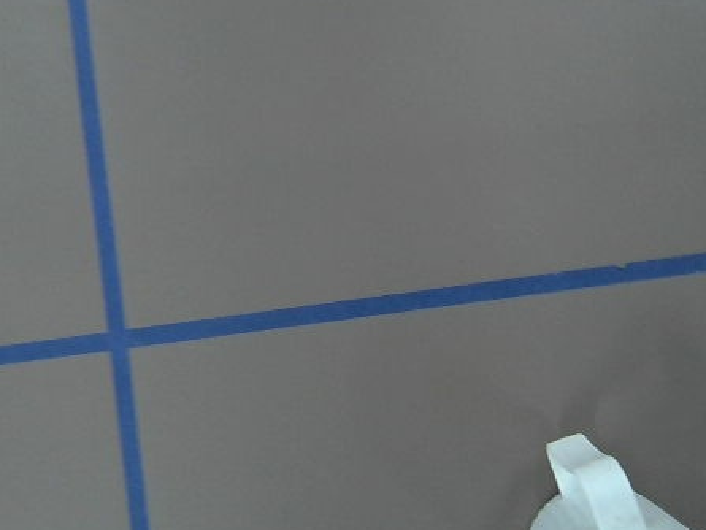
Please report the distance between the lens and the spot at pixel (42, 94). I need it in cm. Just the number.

39.9

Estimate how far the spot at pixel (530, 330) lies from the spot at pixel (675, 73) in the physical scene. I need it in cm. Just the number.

15.5

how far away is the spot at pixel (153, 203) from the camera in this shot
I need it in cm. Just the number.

39.5

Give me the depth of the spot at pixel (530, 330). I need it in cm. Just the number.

38.3

